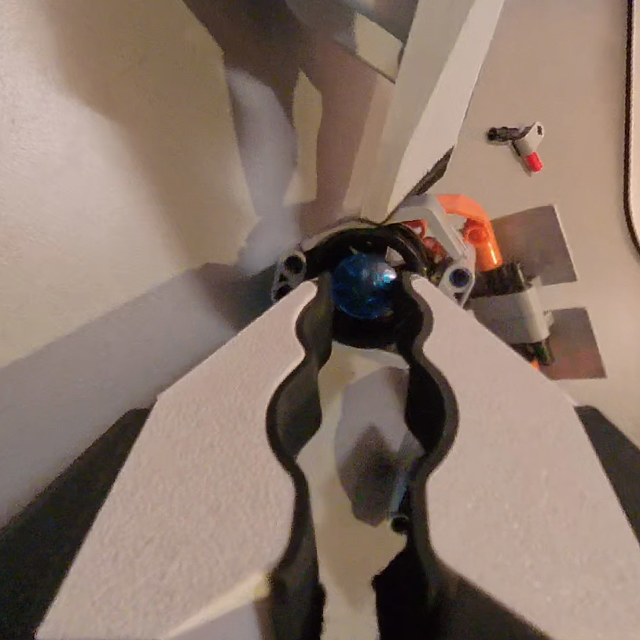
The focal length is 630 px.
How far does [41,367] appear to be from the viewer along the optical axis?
0.136 m

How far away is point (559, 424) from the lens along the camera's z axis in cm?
8.8

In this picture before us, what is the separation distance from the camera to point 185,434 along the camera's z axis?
0.293ft

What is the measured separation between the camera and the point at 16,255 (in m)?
0.137

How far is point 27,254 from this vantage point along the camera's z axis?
0.138m
